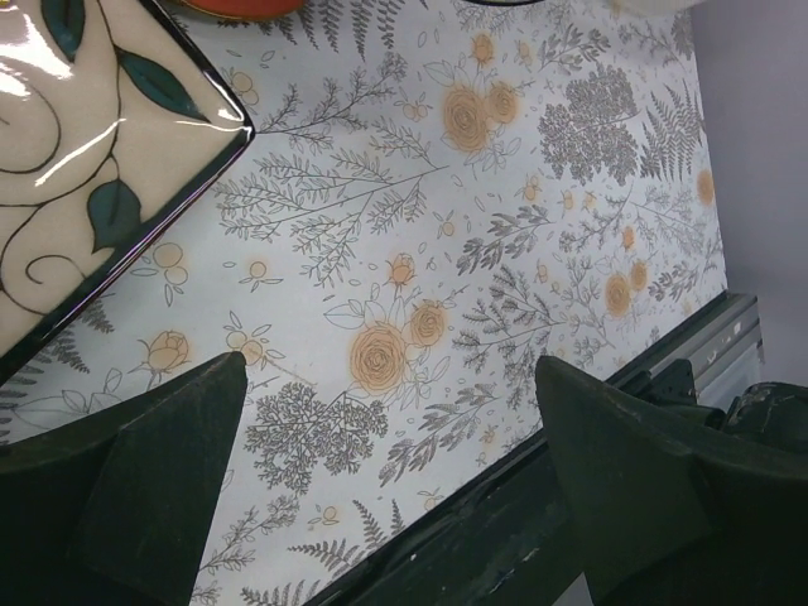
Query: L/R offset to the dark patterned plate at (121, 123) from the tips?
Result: Left by 0.104 meters.
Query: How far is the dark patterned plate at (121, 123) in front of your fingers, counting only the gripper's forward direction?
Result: Approx. 0.092 meters.
